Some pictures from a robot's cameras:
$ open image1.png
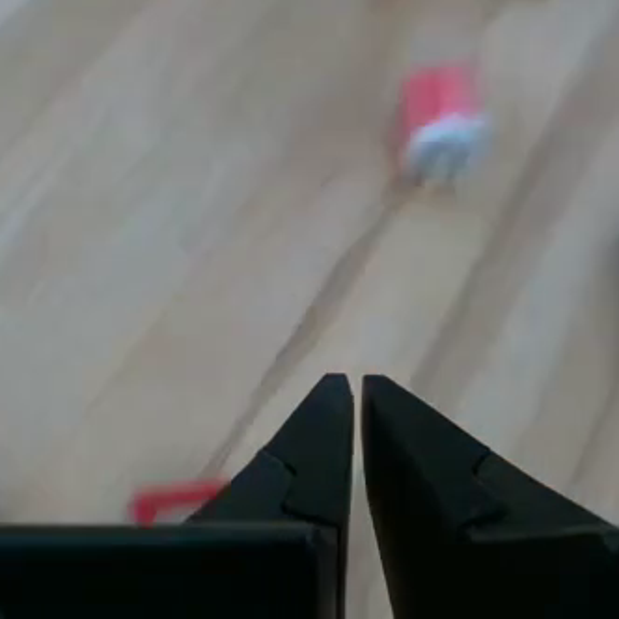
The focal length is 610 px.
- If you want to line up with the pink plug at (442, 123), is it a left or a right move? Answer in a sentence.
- Pretty sure it's right.
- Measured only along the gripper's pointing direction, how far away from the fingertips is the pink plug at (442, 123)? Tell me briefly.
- 15.1 cm in the pointing direction.
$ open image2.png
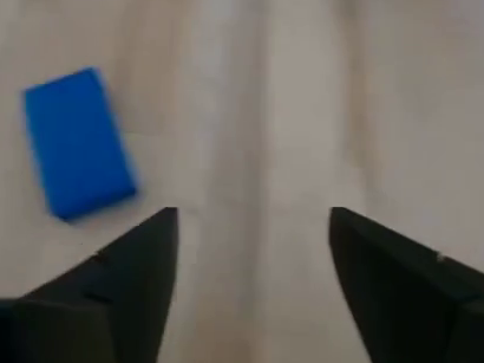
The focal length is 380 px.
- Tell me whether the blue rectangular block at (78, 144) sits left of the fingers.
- yes
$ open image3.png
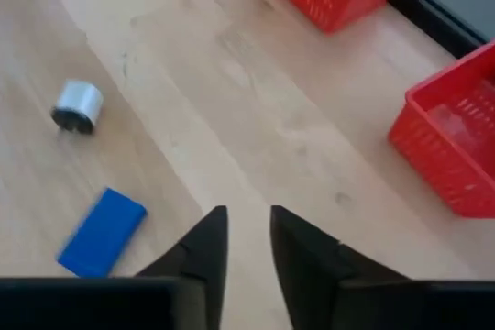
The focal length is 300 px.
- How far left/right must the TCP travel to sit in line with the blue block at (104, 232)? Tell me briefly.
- 9.3 cm left or so.
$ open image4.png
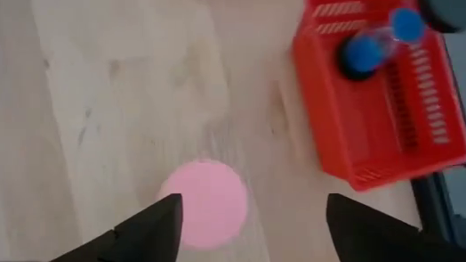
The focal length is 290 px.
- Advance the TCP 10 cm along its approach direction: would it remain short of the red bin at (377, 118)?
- yes
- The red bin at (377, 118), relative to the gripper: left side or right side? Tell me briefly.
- Right, no doubt.
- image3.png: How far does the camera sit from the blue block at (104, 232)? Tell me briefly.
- Roughly 20.8 cm from the viewpoint.
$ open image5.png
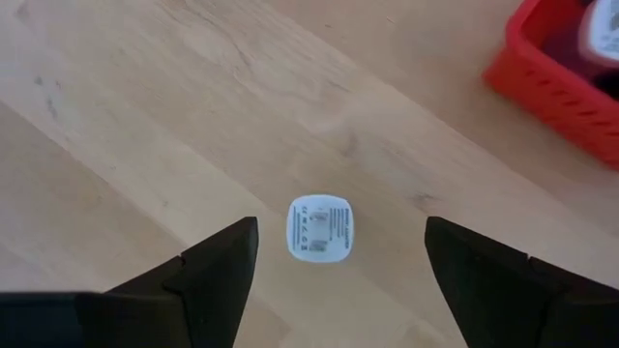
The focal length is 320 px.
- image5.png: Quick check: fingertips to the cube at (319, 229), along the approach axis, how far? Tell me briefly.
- 1.9 cm along the approach axis.
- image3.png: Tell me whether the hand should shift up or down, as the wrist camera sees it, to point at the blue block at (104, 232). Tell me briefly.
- Should be down.
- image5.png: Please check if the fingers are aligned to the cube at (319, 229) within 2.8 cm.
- yes
